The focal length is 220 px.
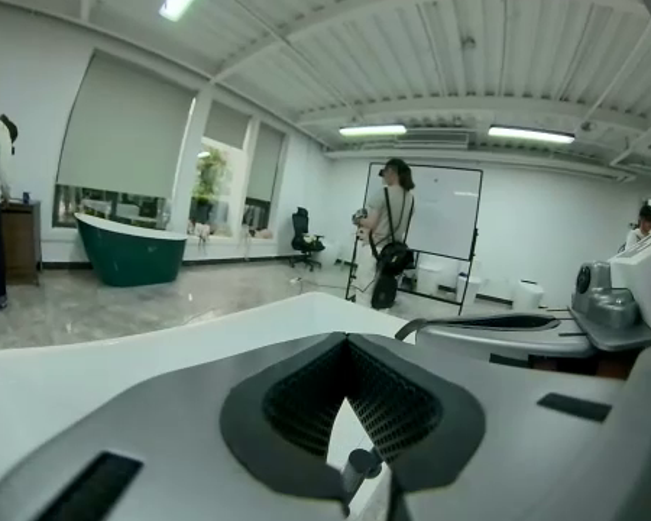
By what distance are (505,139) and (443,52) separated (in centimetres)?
226.6

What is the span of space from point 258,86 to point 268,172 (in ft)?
5.025

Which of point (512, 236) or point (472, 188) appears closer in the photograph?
point (472, 188)

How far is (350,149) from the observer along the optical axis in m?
4.316

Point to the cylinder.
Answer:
(362, 466)

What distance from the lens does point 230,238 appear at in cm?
346.1

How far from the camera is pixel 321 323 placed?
1243 millimetres

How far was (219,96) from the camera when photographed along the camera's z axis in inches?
99.71

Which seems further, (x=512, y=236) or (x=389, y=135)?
(x=389, y=135)

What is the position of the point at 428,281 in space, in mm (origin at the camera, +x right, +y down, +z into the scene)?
(1686, 380, 3390)

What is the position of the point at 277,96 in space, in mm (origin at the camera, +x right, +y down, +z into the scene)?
(-839, -2616, 2910)

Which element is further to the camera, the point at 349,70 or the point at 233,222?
the point at 233,222

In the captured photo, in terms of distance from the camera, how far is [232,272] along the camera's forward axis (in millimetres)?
3123

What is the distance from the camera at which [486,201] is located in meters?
3.145

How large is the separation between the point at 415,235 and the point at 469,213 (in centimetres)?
56.7

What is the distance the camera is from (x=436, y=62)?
1.555 m

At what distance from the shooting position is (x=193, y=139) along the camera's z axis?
8.315ft

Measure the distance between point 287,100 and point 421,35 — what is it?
96.02 inches
